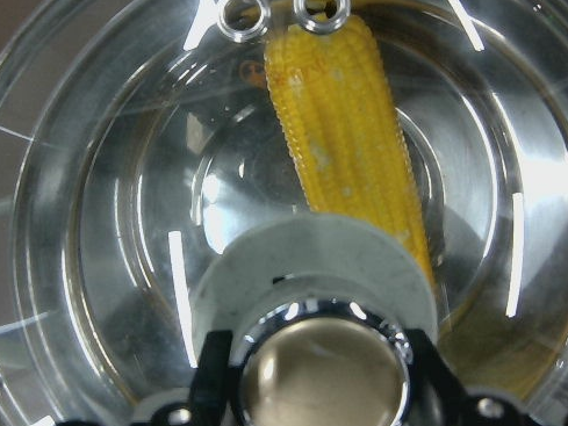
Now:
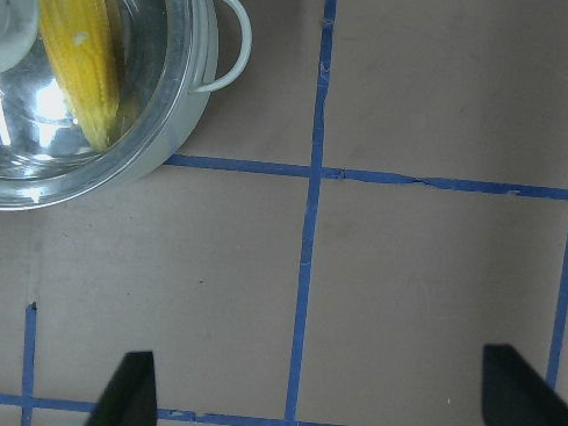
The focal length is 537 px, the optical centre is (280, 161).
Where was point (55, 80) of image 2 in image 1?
hidden
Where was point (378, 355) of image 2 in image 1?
out of view
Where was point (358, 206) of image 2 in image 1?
out of view
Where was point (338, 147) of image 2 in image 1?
out of view
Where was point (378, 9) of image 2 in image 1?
out of view
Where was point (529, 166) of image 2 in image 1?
out of view
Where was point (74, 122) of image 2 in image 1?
hidden
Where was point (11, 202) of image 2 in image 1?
out of view
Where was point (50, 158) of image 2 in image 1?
hidden
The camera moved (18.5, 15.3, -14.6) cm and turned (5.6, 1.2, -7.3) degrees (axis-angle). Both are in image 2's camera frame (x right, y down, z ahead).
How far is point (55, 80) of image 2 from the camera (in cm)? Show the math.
Same point in image 1: hidden, so can't triangulate
Depth by eye ≈ 39.6 cm
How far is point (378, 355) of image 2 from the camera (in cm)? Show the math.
Same point in image 1: out of view, so can't triangulate
Depth by eye ≈ 49.2 cm
